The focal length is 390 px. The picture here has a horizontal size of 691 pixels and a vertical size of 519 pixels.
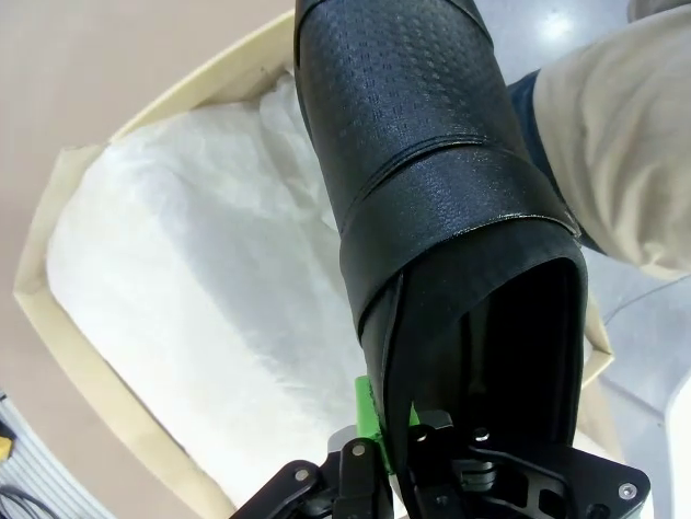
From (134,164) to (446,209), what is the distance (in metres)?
0.21

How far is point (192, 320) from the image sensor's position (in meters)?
0.26

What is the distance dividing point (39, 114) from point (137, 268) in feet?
0.73

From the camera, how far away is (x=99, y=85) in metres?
0.30

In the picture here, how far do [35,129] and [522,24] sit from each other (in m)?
1.39

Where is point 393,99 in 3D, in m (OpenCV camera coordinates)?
(0.013, -0.045, 0.104)

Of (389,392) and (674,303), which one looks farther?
(674,303)

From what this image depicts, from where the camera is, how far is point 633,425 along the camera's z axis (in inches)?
49.42

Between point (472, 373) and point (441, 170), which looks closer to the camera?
point (441, 170)

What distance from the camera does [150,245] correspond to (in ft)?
0.81

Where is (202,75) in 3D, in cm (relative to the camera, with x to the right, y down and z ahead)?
(-8.4, -10.9, 20.5)

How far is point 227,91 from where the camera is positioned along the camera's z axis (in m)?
0.25

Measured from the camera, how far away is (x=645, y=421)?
1259mm

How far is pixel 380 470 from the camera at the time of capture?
3.73 inches

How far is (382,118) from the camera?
4.10 inches

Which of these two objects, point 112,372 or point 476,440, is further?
point 112,372

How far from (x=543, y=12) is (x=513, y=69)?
292 mm

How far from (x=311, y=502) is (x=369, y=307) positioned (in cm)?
5.4

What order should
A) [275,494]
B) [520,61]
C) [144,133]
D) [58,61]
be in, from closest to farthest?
[275,494] < [144,133] < [58,61] < [520,61]

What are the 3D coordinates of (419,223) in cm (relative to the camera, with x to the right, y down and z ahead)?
(1.7, -0.8, 9.1)

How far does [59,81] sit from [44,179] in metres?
0.10

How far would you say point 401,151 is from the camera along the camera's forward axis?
0.10 meters

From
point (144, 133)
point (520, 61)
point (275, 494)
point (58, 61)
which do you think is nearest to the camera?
point (275, 494)
